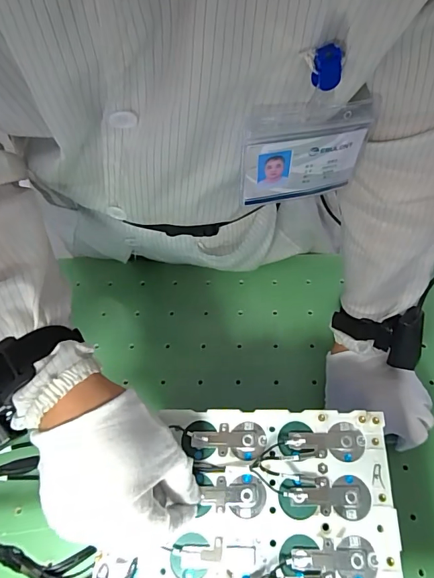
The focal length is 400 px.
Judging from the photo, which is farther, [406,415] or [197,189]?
[406,415]

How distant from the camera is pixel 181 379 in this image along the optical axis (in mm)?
541

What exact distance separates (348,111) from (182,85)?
0.11 metres

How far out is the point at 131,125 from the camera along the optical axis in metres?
0.29

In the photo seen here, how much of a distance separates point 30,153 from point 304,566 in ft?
1.37

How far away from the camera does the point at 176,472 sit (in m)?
0.30

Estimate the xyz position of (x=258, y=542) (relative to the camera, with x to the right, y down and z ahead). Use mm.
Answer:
(34, 200, 316)

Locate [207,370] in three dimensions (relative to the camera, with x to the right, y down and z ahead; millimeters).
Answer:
(-11, 110, 543)

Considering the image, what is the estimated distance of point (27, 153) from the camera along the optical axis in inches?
15.07

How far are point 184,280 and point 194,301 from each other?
39 mm

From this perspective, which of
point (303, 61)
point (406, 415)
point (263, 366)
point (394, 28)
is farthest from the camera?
point (263, 366)

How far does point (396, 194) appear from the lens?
1.064 feet

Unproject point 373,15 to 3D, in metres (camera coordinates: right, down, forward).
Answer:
(0.084, -0.147, 0.203)

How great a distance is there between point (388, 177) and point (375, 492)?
26.1 centimetres

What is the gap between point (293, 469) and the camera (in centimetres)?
33.4

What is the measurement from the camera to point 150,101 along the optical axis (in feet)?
0.90

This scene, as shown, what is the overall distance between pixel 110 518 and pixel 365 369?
307 millimetres

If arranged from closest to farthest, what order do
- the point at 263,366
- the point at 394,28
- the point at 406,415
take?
the point at 394,28
the point at 406,415
the point at 263,366

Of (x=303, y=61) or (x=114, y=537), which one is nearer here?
(x=303, y=61)

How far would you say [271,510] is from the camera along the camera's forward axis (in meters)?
0.33

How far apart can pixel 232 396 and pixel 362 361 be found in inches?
6.87

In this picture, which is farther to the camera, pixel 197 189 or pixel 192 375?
pixel 192 375

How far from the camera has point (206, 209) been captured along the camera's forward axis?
363mm
